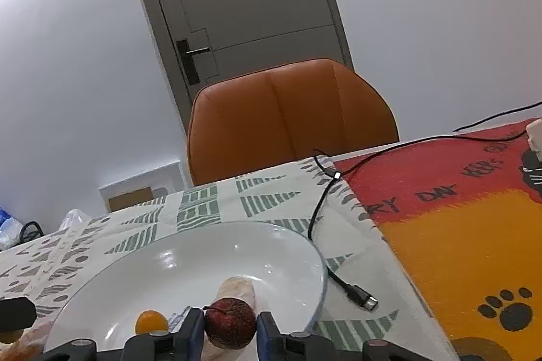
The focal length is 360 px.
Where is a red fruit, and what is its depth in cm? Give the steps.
Location: (229, 328)
Endpoints: (230, 297), (230, 349)
Size in pixels = 349 - 297 = 52 px
True size ~ 2.0 cm
Depth = focal length * true size / size in pixels = 360 * 2.0 / 52 = 13.8 cm
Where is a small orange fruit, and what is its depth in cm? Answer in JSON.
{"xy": [149, 321], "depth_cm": 24.6}
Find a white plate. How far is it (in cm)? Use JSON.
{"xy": [178, 272], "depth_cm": 31.9}
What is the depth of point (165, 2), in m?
1.445
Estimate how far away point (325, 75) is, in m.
0.777
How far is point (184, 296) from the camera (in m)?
0.298
